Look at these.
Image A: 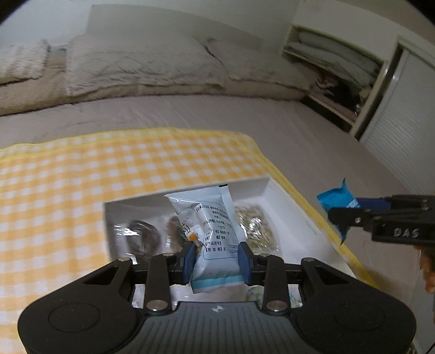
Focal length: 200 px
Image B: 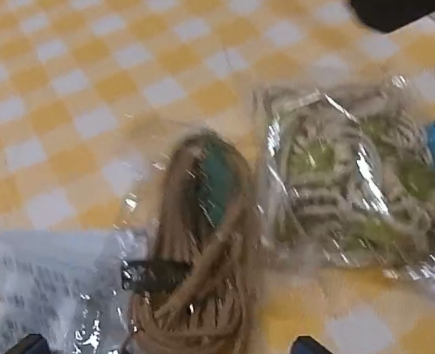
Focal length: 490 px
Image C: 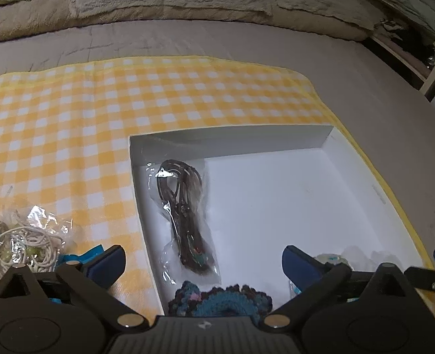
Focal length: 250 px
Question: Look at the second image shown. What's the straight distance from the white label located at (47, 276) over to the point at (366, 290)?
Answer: around 5 inches

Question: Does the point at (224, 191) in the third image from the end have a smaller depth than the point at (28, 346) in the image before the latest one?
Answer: no

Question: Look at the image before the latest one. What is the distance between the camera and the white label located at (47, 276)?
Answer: around 6 inches

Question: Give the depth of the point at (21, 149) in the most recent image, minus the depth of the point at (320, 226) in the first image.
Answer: -6 inches

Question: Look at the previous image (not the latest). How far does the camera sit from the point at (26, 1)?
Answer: around 13 inches

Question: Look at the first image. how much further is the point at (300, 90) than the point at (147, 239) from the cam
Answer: around 35 inches

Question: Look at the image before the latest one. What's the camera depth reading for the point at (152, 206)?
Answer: around 8 inches

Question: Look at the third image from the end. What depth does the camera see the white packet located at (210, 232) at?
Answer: around 6 inches

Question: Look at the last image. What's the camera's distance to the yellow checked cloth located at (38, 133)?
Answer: around 11 inches

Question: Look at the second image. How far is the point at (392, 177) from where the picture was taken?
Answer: around 7 inches

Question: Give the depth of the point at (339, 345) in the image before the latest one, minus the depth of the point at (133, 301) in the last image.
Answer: -1 inch

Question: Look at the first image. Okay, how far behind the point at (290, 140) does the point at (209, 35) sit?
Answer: around 9 inches

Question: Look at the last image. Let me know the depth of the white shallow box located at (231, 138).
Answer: around 12 inches

